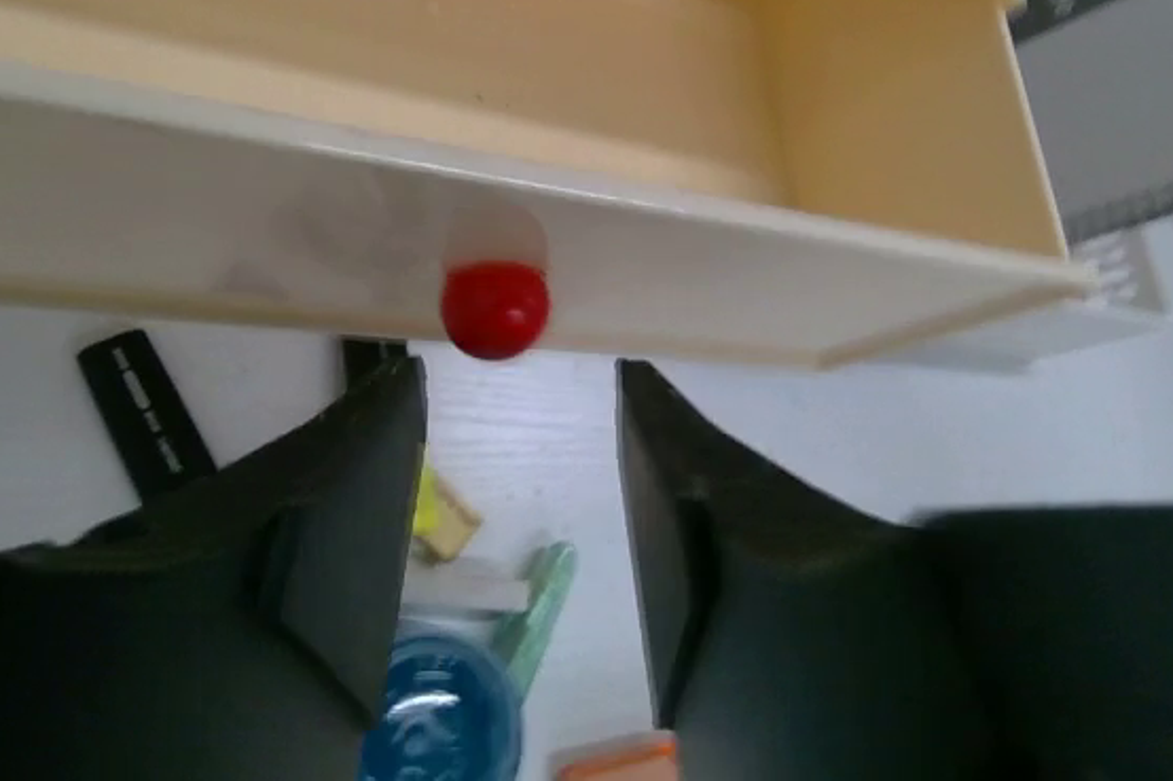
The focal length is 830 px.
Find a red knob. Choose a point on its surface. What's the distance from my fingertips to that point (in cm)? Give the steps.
Where the fingertips would meet: pixel (513, 375), depth: about 14.9 cm
Red knob: pixel (494, 303), depth: about 13.6 cm
Forward = object depth - fingertip depth = 13.6 - 14.9 = -1.3 cm
Right of the fingertips: about -0.3 cm
Down from the fingertips: about -1.3 cm
Total distance = sqrt(forward^2 + right^2 + down^2) = sqrt((-1.3)^2 + (-0.3)^2 + (-1.3)^2) = 1.9 cm
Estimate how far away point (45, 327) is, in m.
0.288
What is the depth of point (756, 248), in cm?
13.4
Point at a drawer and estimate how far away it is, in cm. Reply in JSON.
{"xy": [259, 41], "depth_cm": 17.3}
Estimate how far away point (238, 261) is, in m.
0.128
